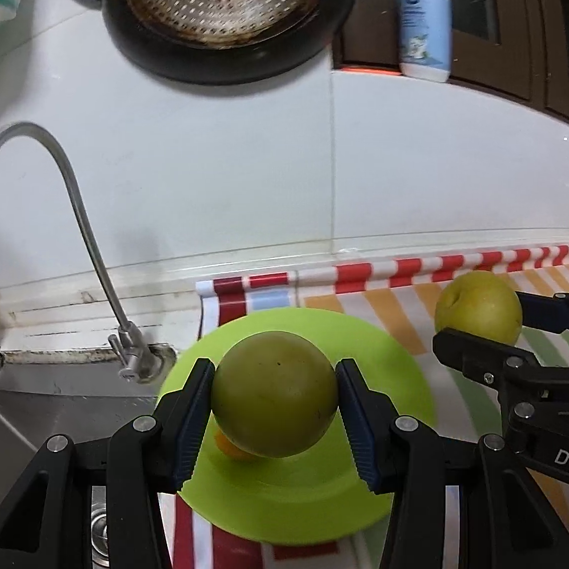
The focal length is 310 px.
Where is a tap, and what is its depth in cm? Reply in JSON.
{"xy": [140, 363], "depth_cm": 27.0}
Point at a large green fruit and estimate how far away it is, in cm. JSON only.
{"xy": [273, 388], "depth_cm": 9.2}
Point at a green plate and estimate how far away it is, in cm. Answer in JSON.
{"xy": [310, 497], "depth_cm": 17.1}
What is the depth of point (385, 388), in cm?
23.6
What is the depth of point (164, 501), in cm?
17.5
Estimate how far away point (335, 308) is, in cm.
34.0
